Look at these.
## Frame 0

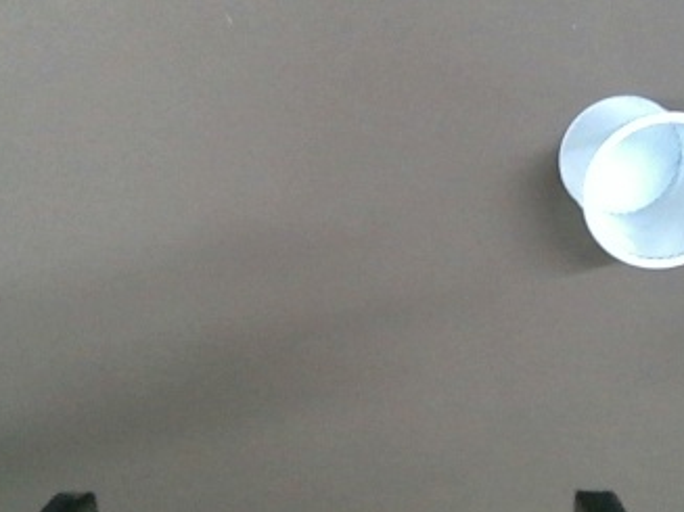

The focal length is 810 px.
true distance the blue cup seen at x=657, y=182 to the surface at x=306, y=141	237 millimetres
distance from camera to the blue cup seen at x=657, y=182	533 millimetres
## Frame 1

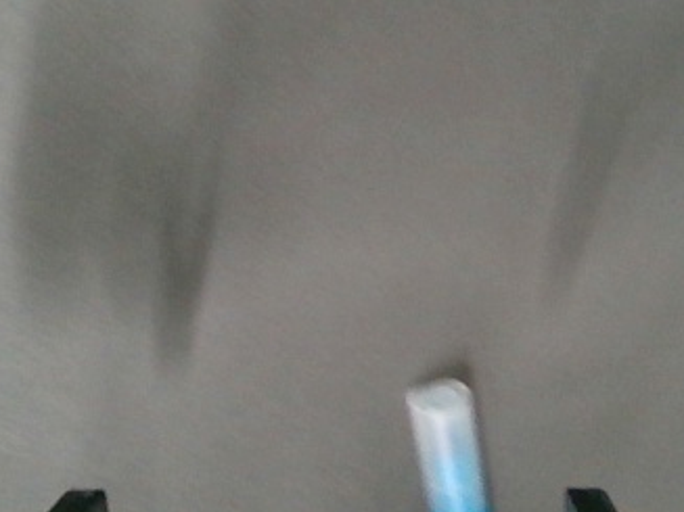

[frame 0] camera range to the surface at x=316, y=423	613 millimetres
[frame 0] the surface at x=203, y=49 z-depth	527 millimetres
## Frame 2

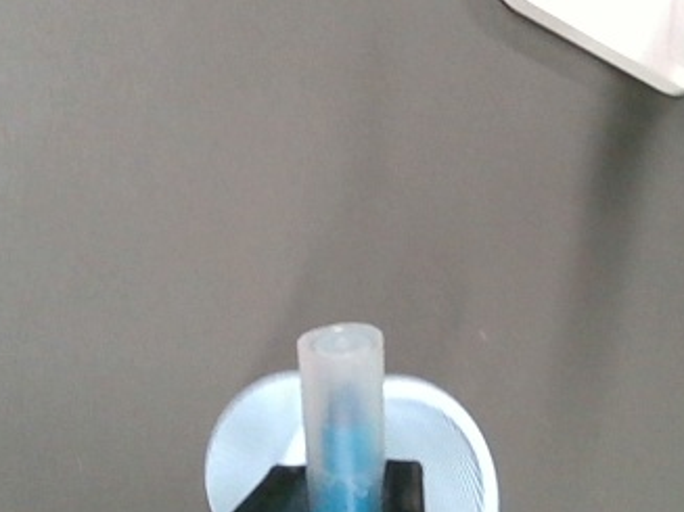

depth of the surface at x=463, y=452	315 millimetres
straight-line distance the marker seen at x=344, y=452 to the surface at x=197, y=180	238 millimetres
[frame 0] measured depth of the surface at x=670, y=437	603 millimetres
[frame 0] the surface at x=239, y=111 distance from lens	539 millimetres
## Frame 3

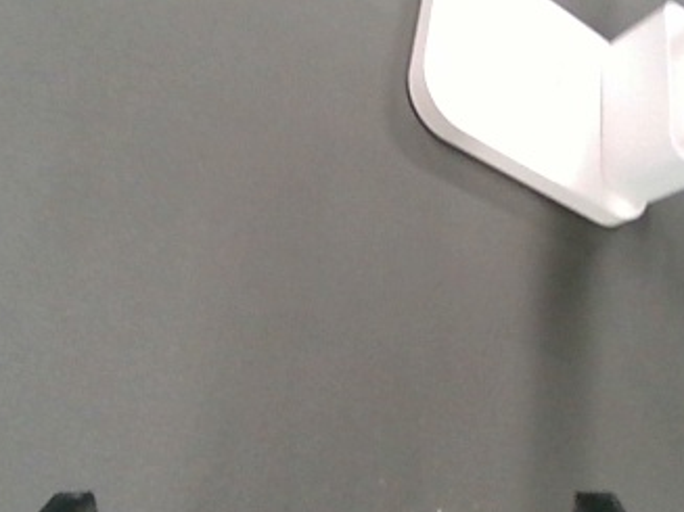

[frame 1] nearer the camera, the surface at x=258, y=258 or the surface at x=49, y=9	the surface at x=49, y=9
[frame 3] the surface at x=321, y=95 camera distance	379 millimetres
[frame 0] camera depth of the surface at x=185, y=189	558 millimetres
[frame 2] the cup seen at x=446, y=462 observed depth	326 millimetres
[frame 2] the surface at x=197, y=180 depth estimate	361 millimetres
